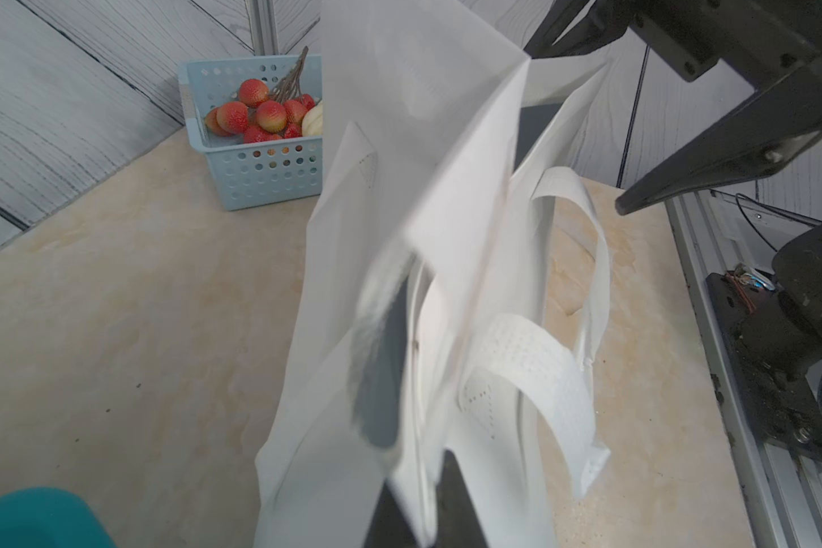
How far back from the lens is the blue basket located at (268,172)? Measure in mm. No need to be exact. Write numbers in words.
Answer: four hundred nineteen millimetres
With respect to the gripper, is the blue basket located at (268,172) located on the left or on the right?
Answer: left
